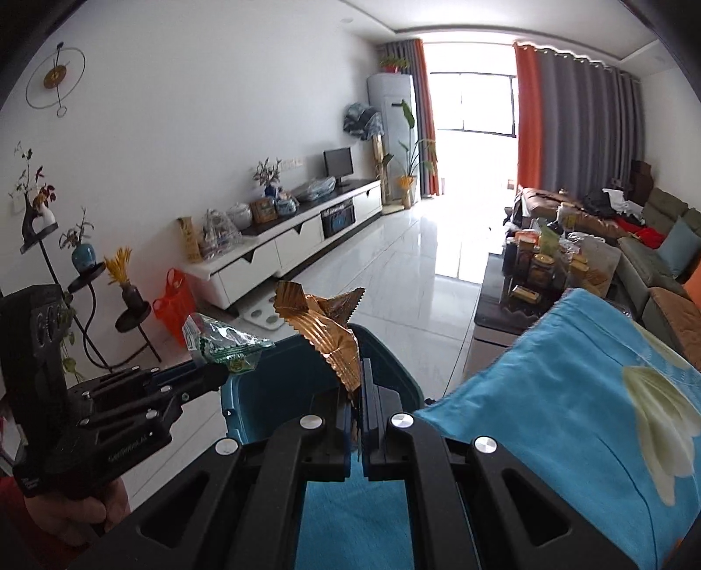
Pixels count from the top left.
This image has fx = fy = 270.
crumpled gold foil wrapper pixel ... (329, 333)
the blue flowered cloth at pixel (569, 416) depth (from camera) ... 0.15 meters
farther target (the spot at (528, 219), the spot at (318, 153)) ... the spot at (318, 153)
